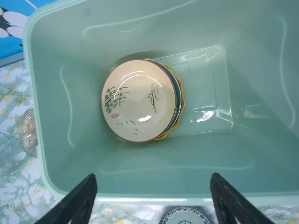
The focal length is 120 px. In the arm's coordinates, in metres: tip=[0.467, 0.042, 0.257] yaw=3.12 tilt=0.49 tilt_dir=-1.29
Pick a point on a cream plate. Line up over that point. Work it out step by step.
Cream plate: pixel (138, 101)
Spot straight below the gripper: (163, 134)
Error right in the picture ≈ -0.060 m
Error up in the picture ≈ 0.071 m
Picture right, in the arm's axes = (cos(yaw), sin(yaw)) = (cos(3.12), sin(3.12)) = (-1.000, 0.022)
Picture up, in the arm's axes = (-sin(yaw), cos(yaw)) = (-0.022, -1.000)
Move = error right × picture right + error up × picture up = -0.060 × (-1.000, 0.022) + 0.071 × (-0.022, -1.000) = (0.058, -0.072) m
New position = tip + move = (0.467, 0.042) + (0.058, -0.072) = (0.525, -0.030) m
Distance to move = √(0.058² + (-0.072)²) = 0.092 m
Lined up before the move (within 0.02 m)? 0.092 ≥ 0.02, so no
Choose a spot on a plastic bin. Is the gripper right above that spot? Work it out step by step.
Plastic bin: pixel (48, 126)
Spot straight below the gripper: (163, 134)
Error right in the picture ≈ -0.160 m
Error up in the picture ≈ 0.028 m
Picture right, in the arm's axes = (cos(yaw), sin(yaw)) = (cos(3.12), sin(3.12)) = (-1.000, 0.022)
Picture up, in the arm's axes = (-sin(yaw), cos(yaw)) = (-0.022, -1.000)
Move = error right × picture right + error up × picture up = -0.160 × (-1.000, 0.022) + 0.028 × (-0.022, -1.000) = (0.159, -0.032) m
New position = tip + move = (0.467, 0.042) + (0.159, -0.032) = (0.626, 0.010) m
Distance to move = √(0.159² + (-0.032)²) = 0.162 m
Lined up (within 0.02 m)? 0.162 ≥ 0.02, so no
